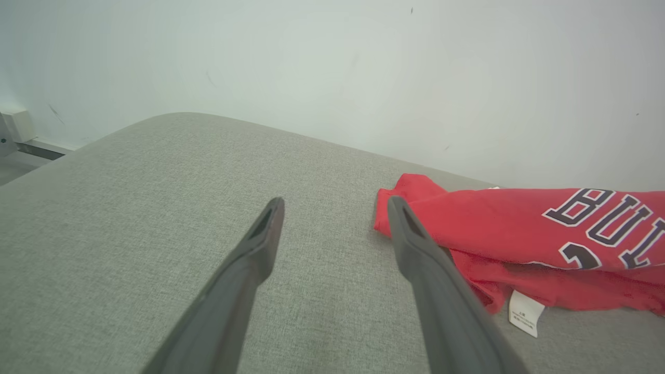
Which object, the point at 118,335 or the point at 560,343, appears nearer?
the point at 118,335

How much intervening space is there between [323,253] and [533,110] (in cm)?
61.4

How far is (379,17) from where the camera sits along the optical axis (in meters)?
0.496

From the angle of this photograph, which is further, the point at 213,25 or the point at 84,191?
the point at 213,25

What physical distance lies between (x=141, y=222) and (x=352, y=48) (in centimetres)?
50.4

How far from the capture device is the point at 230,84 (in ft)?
1.919

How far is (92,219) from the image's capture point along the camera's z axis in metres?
0.213

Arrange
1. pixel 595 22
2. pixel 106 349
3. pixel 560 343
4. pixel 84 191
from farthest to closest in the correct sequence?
pixel 595 22 → pixel 84 191 → pixel 560 343 → pixel 106 349

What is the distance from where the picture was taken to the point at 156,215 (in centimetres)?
22.7

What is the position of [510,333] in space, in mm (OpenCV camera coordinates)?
(149, 115, 204)

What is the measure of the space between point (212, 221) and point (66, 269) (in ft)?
0.351

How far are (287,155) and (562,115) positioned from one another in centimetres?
63.0

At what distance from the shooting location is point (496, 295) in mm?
221

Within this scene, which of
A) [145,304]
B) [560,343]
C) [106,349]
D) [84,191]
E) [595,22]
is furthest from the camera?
[595,22]

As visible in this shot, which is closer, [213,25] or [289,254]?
[289,254]

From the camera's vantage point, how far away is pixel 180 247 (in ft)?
0.676

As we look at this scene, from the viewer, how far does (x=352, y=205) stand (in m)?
0.291

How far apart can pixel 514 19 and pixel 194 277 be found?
26.82 inches

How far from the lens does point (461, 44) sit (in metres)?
0.506

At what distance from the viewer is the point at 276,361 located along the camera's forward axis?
0.525ft

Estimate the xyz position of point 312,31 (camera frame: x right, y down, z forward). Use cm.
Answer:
(-4.3, -34.6, 51.8)

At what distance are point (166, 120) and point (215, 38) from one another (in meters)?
0.252

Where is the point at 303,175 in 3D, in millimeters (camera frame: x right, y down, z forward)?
(-38, -27, 323)
